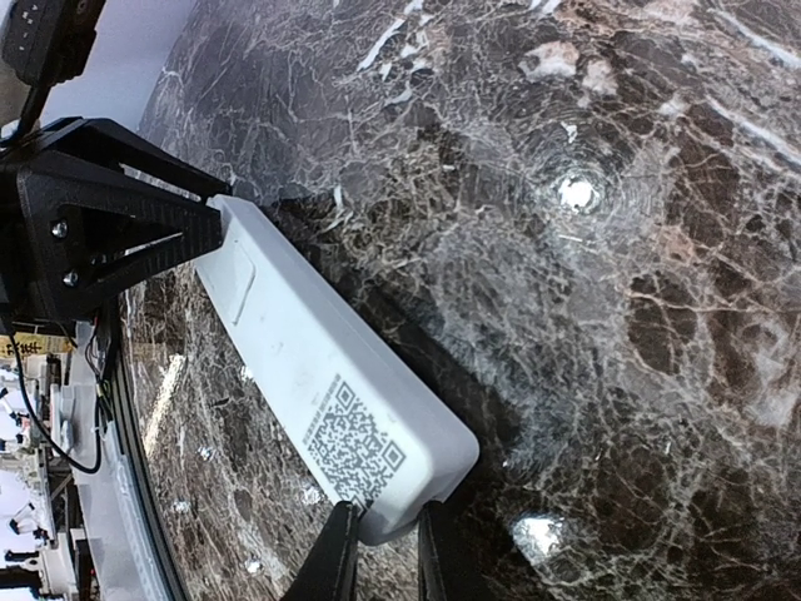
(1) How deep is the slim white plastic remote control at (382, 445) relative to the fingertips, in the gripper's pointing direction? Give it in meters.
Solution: Approx. 0.006 m.
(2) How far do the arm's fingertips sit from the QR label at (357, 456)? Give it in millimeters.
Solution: The QR label at (357, 456) is 18 mm away.
